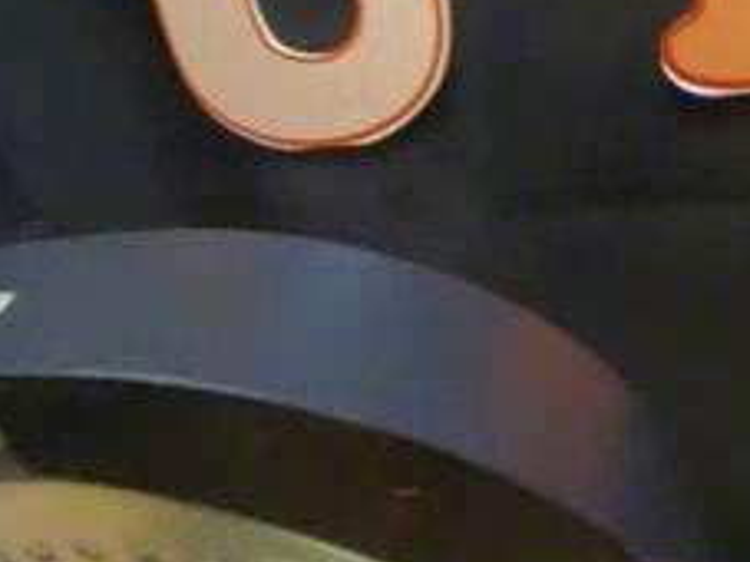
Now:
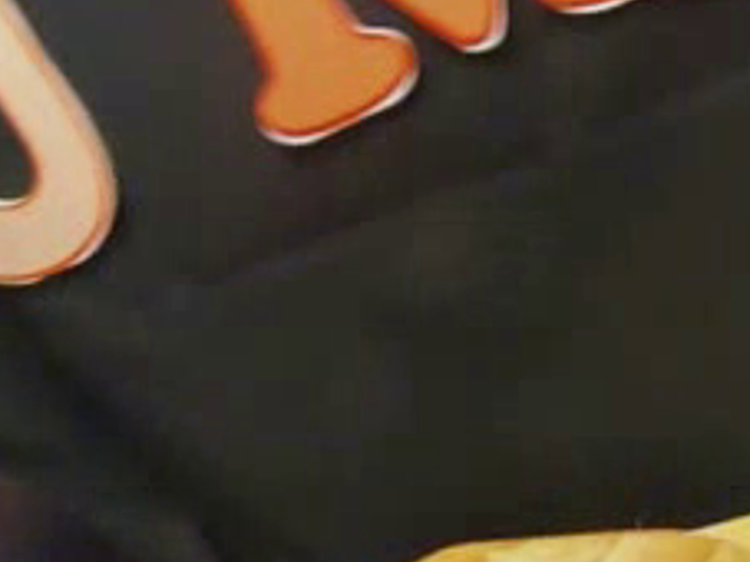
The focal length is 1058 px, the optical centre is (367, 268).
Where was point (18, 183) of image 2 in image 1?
[325, 36]
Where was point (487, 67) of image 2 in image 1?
out of view
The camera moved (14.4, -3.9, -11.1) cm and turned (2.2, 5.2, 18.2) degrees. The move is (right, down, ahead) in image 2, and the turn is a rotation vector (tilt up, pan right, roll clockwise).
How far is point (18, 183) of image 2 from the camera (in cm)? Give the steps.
Same point in image 1: (325, 36)
Lens distortion: too large to triangulate
Depth: about 78.9 cm
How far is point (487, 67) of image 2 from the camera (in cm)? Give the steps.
Same point in image 1: out of view, so can't triangulate
Depth: about 65.3 cm
